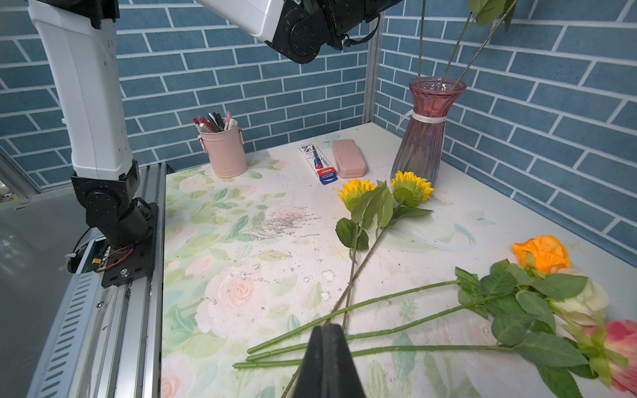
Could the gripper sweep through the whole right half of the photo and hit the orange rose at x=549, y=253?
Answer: yes
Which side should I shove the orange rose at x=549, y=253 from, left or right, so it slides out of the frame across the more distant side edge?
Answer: right
